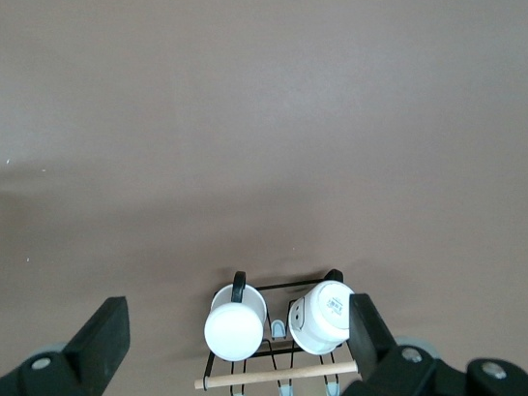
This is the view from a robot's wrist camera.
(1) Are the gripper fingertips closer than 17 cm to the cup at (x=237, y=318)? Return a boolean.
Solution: false
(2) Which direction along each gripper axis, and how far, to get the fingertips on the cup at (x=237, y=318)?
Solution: 2.6 cm left; 21.1 cm down; 36.8 cm forward
